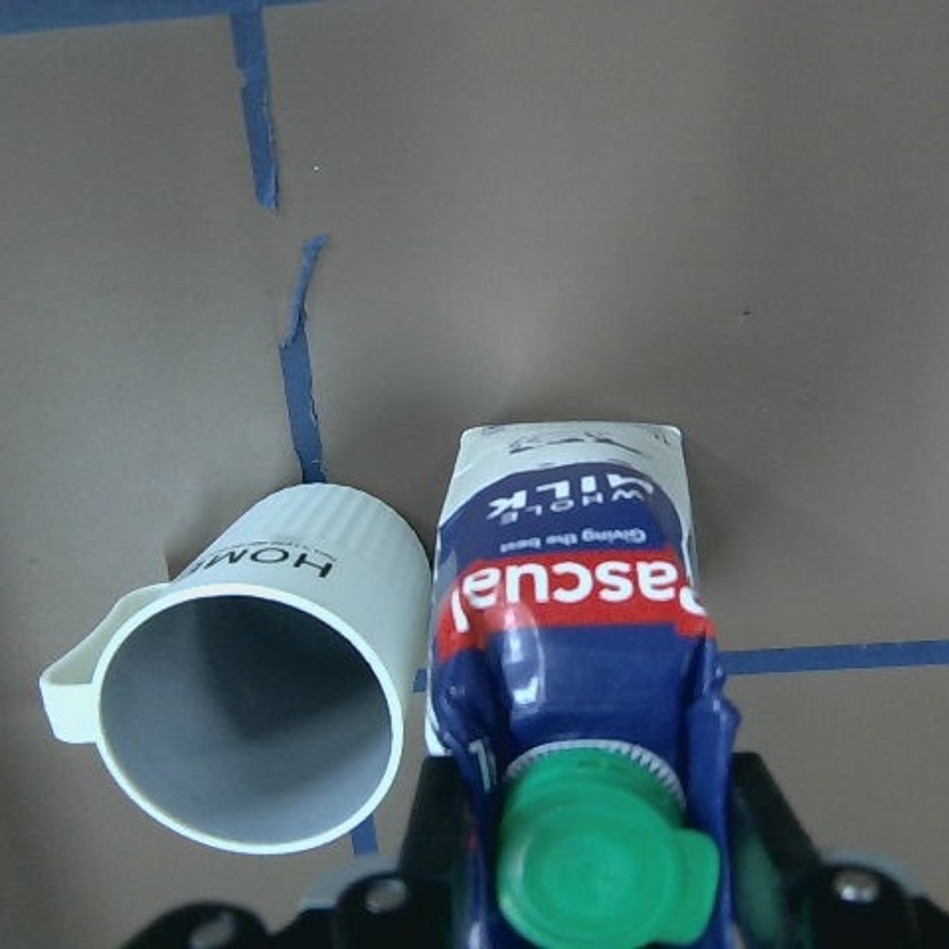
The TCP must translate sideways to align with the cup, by 107 mm left.
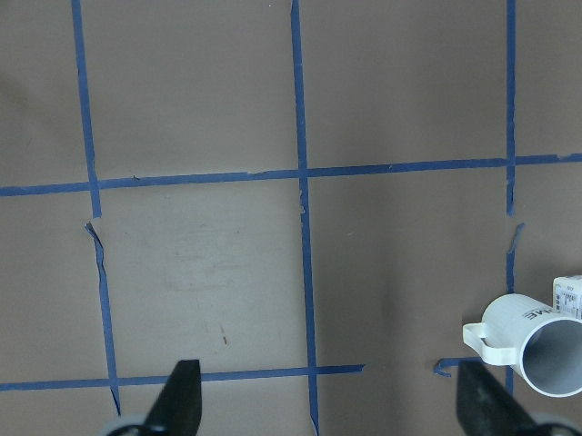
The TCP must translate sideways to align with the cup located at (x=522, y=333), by 211 mm right.
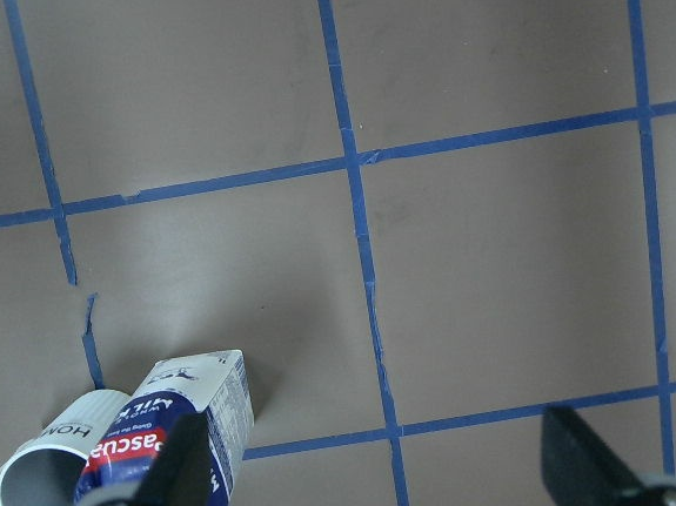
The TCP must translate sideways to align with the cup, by 239 mm left.
